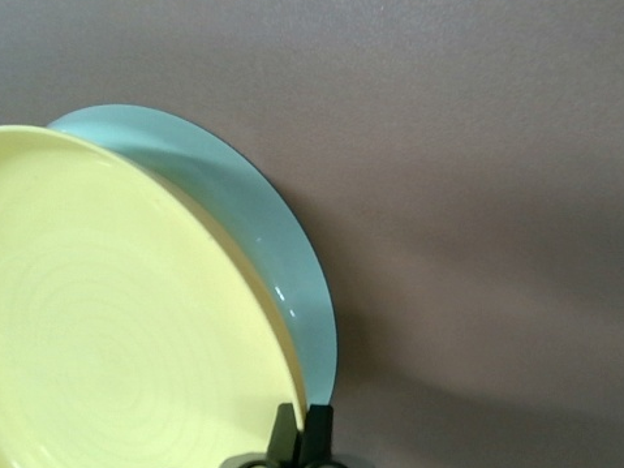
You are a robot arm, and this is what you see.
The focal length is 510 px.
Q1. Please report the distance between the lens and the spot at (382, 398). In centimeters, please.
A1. about 19.8 centimeters

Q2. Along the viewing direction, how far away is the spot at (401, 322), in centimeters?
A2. about 18.6 centimeters

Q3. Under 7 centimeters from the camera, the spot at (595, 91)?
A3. no

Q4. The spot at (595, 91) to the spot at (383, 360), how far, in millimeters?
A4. about 117 millimeters

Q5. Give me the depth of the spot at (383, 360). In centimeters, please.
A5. about 19.3 centimeters

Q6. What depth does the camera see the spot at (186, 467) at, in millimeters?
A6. about 199 millimeters

